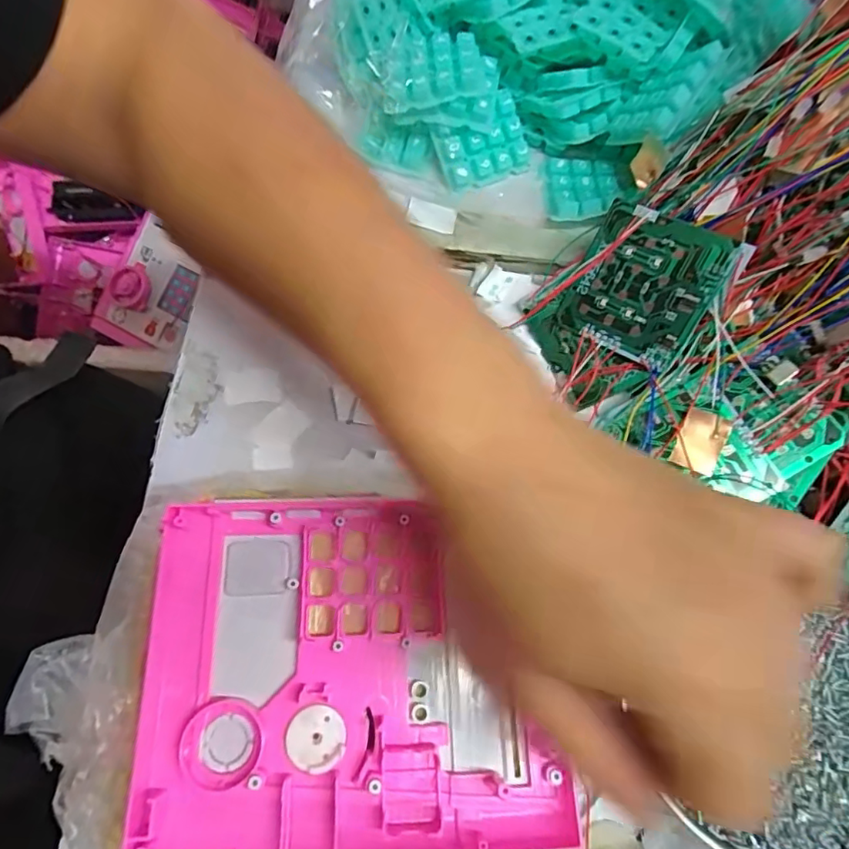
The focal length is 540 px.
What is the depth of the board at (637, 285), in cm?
29.0
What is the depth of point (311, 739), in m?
0.212
